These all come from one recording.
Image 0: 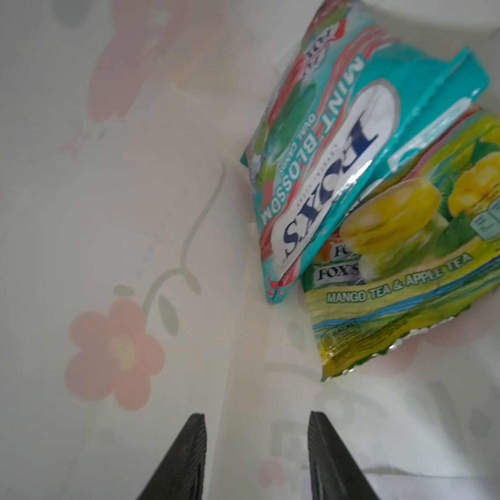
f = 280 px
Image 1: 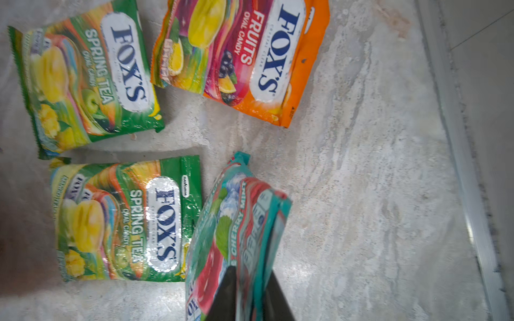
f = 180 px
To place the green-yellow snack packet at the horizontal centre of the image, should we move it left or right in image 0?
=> left
